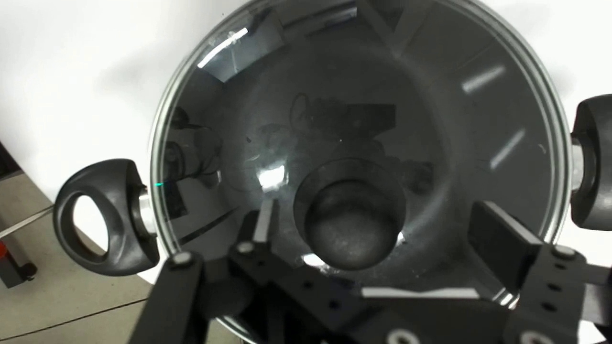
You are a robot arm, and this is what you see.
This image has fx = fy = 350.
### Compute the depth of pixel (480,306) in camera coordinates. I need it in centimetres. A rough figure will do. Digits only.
9

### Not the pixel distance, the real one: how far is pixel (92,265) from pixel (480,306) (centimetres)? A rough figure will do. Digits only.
25

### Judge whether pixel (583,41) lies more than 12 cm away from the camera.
yep

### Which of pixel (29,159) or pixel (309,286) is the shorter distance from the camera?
pixel (309,286)

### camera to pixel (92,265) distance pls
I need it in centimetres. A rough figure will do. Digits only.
24

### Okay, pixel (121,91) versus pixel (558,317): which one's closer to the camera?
pixel (558,317)

